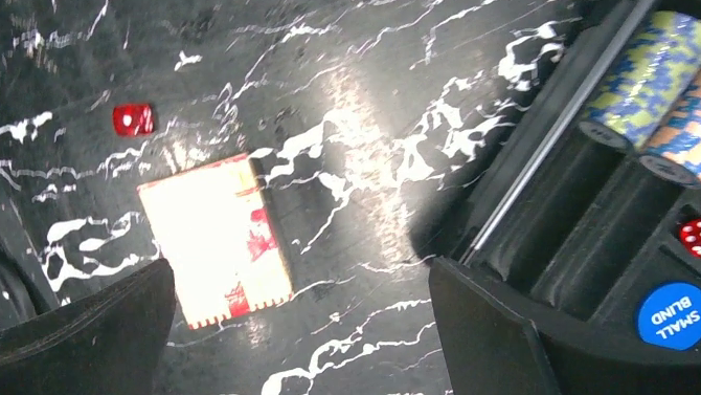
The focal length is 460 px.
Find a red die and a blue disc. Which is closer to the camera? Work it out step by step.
Red die: at (131, 115), depth ≈ 25.9 cm
Blue disc: at (676, 309), depth ≈ 29.3 cm
Comparison: 25.9 < 29.3
Closer: red die
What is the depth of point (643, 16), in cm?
22.8
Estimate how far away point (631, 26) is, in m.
0.225
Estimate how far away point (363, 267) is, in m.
0.292
